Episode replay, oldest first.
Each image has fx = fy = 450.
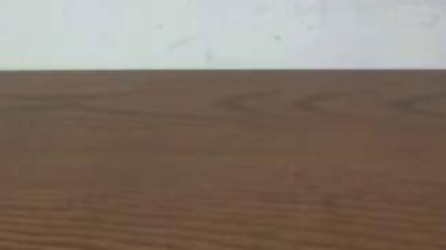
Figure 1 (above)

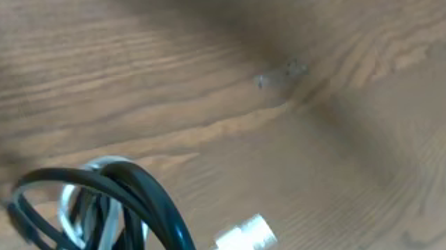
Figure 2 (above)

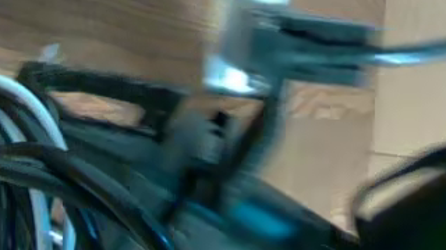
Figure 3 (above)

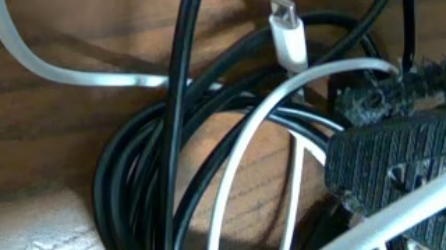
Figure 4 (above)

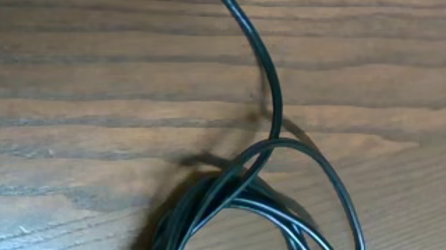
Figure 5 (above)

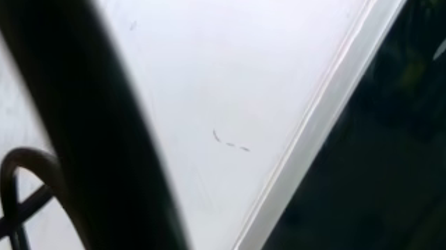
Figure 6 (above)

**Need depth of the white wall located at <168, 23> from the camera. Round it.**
15 inches

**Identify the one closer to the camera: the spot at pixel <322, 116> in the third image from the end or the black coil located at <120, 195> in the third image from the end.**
the black coil located at <120, 195> in the third image from the end

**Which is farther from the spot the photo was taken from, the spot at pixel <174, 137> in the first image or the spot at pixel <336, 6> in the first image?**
the spot at pixel <336, 6> in the first image

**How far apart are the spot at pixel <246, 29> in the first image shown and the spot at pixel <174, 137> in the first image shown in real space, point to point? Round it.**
8 inches

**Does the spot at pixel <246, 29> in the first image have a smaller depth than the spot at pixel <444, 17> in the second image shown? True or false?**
true

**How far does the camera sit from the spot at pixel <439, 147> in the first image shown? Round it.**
18 inches

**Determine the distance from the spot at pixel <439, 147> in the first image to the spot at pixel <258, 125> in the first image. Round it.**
7 inches

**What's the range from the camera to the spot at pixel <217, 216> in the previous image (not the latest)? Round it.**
8 inches

